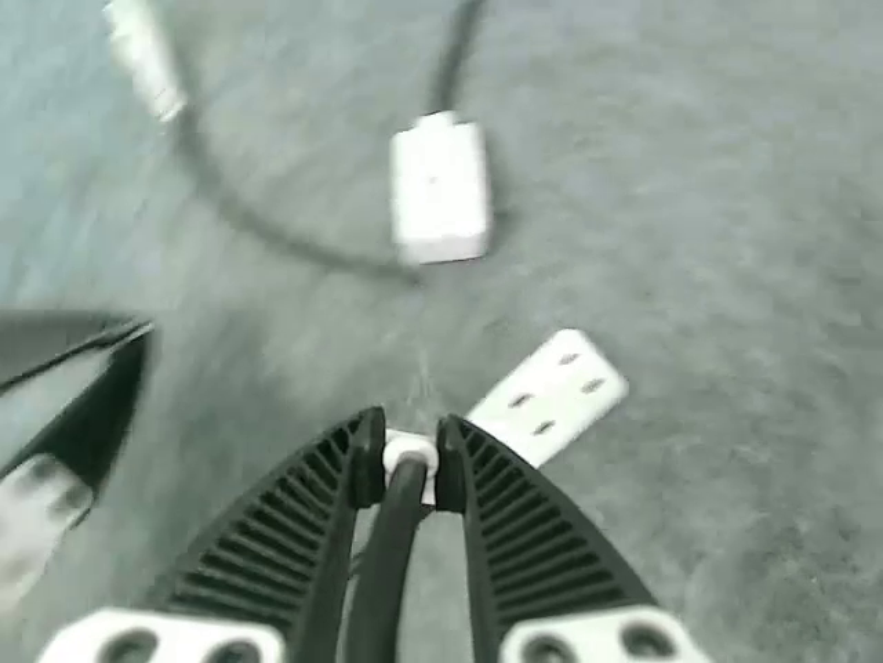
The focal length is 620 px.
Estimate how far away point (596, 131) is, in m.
0.251
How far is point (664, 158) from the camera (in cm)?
24.6
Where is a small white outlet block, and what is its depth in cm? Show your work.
Location: (439, 188)
Edge pixels: (436, 114), (443, 262)
Apparent size = √((443 - 436)² + (262 - 114)²) = 148 px
True size ≈ 5.5 cm
Distance = focal length · true size / apparent size = 620 · 5.5 / 148 = 23.0 cm
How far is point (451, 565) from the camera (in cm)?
22.2
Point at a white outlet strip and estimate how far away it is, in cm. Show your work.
Location: (548, 394)
Edge pixels: (517, 366), (578, 436)
Apparent size = √((578 - 517)² + (436 - 366)²) = 93 px
True size ≈ 3.3 cm
Distance = focal length · true size / apparent size = 620 · 3.3 / 93 = 22.0 cm
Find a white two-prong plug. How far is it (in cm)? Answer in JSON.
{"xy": [407, 457], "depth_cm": 12.3}
